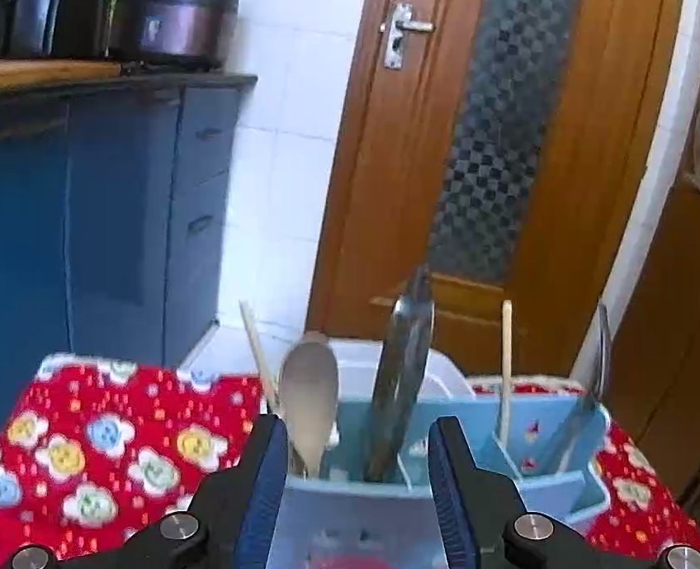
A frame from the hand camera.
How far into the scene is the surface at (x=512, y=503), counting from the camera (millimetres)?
84 mm.

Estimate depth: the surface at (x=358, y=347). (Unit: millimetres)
397 mm.

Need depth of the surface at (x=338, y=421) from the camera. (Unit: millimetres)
243 mm.

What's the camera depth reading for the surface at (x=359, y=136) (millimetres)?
1323 mm.

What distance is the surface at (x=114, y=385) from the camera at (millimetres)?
401 mm.

